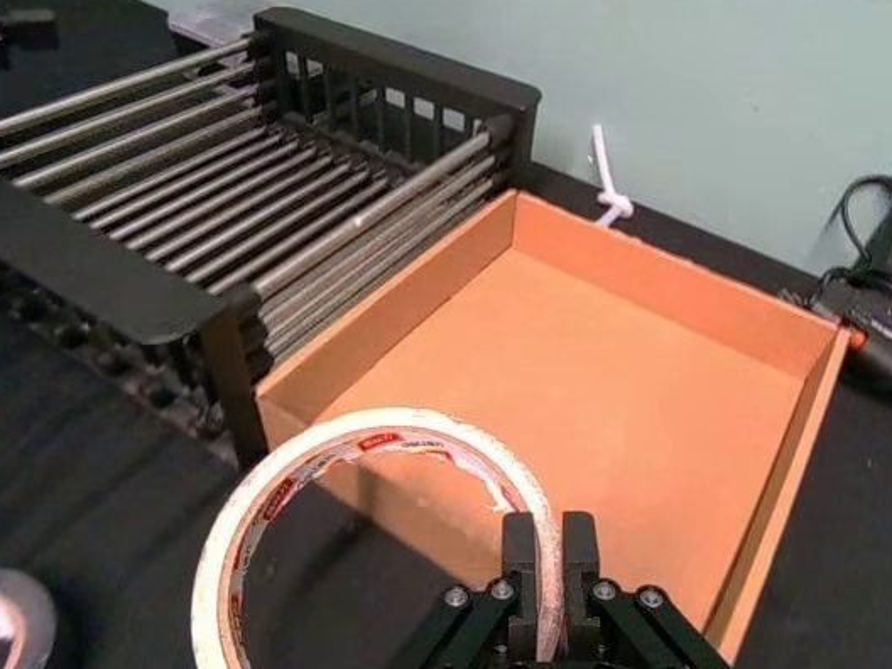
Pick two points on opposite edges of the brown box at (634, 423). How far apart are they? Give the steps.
Actual size ≈ 20.0 cm
Opposite edges: (370, 299), (792, 497)
Apparent size = √((792 - 370)² + (497 - 299)²) = 466 px
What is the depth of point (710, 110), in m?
0.422
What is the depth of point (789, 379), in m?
0.354
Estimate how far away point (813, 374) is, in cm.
33.4
